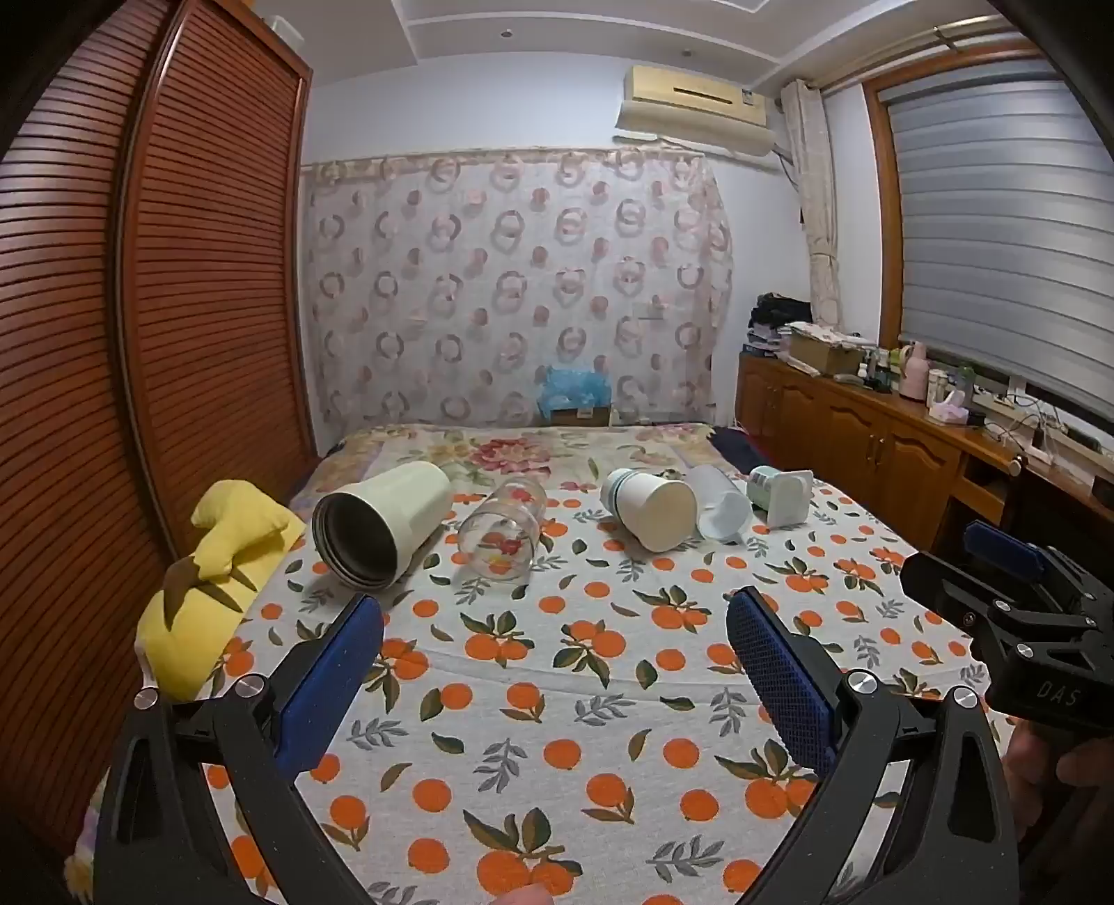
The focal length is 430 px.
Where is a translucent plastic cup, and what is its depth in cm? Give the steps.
Location: (496, 539)
Opposite edges: (468, 517), (539, 536)
Size in pixels = sqrt((539 - 468)^2 + (536 - 517)^2) = 73 px
True size: about 6.1 cm
Distance = focal length * true size / size in pixels = 430 * 6.1 / 73 = 35.9 cm
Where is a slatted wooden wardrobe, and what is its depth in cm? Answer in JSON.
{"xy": [202, 397], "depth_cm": 70.2}
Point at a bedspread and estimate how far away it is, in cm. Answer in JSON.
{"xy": [570, 730], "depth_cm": 21.9}
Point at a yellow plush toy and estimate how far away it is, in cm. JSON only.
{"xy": [210, 589], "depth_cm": 41.2}
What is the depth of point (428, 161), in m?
1.710
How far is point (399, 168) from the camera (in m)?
1.703
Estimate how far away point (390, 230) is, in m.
1.830
